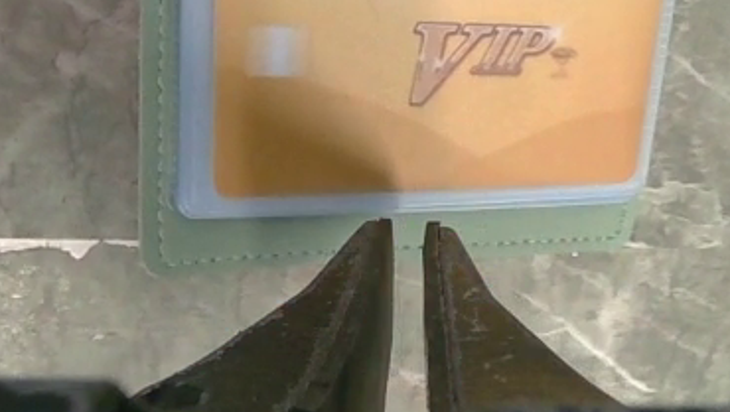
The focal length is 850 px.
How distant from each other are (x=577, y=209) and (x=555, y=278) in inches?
0.73

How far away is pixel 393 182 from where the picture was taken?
0.161 m

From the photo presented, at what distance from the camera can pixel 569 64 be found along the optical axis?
0.524ft

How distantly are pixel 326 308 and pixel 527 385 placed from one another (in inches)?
1.23

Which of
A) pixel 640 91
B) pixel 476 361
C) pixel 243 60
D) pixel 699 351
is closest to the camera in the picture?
pixel 476 361

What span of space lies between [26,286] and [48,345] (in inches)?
0.50

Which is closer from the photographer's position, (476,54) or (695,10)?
(476,54)

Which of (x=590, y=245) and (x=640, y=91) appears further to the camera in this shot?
(x=590, y=245)

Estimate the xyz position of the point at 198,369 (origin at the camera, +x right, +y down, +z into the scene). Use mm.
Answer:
(-16, 16, 87)

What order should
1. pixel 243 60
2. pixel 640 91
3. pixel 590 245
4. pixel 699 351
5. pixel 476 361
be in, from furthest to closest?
1. pixel 699 351
2. pixel 590 245
3. pixel 640 91
4. pixel 243 60
5. pixel 476 361

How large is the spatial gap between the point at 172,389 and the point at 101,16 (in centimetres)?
8.5

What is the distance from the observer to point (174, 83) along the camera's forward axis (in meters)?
0.146

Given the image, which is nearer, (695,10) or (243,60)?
(243,60)

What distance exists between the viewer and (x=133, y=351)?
0.171m

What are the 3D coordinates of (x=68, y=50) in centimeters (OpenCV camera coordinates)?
(-4.9, -2.6, 14.6)

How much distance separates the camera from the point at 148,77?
15.2 cm

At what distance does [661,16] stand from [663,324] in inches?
3.36

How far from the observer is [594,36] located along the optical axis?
0.159m

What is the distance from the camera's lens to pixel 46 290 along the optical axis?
0.528 feet

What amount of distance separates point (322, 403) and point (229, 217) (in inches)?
3.34

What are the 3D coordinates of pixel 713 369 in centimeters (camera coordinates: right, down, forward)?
(9.3, 4.4, 22.4)

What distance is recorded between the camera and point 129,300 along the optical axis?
0.166 meters

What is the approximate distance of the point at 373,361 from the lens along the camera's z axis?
0.115 metres
